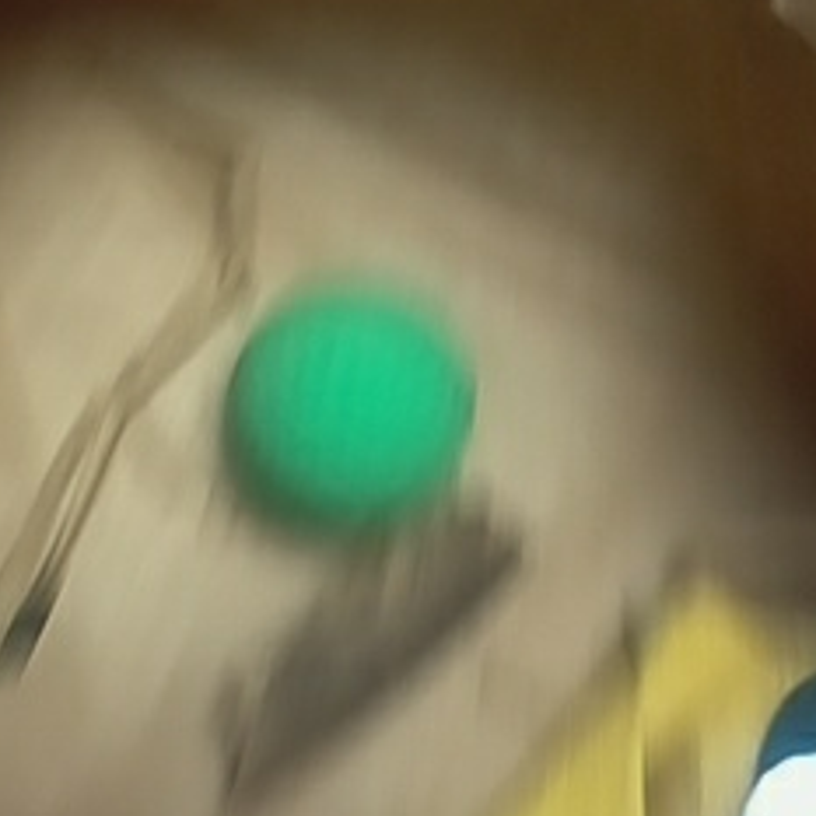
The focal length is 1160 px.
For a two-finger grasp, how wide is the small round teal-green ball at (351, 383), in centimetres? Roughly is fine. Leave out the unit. 4
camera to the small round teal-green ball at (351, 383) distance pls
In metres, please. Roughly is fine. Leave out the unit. 0.19
